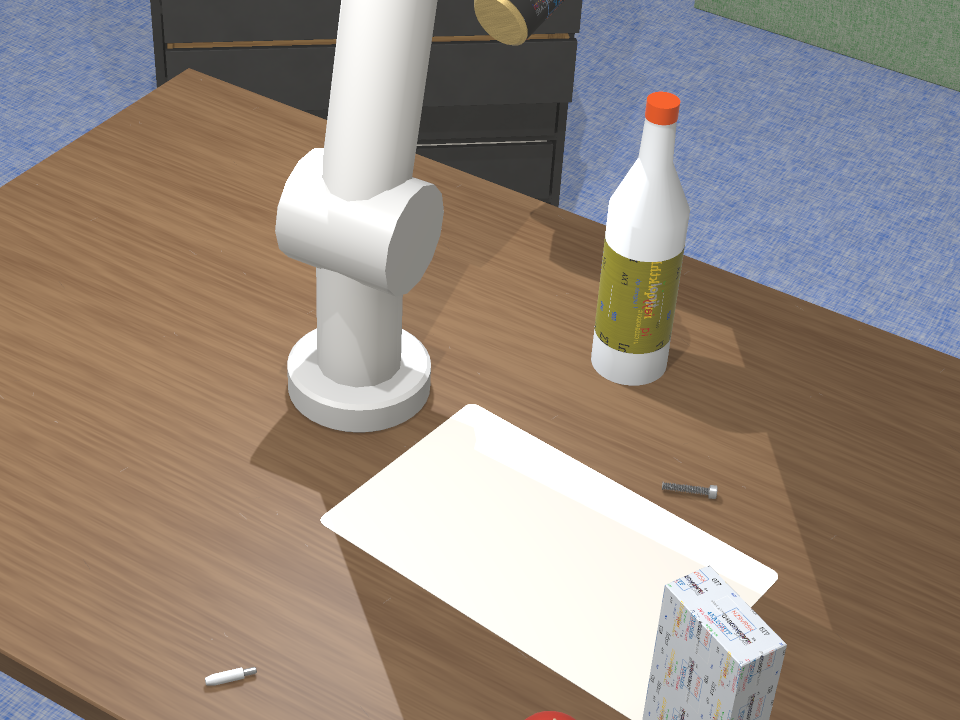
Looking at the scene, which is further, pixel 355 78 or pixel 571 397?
pixel 571 397

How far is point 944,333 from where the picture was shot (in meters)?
3.333

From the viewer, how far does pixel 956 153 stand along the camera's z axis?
3850 millimetres

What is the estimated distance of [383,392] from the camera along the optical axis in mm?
1630

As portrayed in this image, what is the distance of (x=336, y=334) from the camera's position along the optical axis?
5.250 ft

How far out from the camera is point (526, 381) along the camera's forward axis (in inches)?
67.23

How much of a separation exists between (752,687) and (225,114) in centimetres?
111.1

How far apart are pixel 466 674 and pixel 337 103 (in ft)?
1.623

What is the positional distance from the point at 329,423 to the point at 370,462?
5.9cm

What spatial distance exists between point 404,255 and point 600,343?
261 millimetres

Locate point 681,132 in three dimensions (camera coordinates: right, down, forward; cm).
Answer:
(44.9, -50.7, 386.2)

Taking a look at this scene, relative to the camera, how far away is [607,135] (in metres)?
3.836

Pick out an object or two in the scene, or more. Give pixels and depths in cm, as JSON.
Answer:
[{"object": "plug", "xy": [229, 676], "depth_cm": 138.9}, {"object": "bolt", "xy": [692, 489], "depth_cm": 158.6}]

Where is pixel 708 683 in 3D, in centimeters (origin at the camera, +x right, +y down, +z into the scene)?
(16.4, 23.2, 124.3)

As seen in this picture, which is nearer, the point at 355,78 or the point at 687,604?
the point at 687,604

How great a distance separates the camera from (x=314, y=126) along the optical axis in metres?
2.057

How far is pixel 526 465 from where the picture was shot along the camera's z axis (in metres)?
1.612
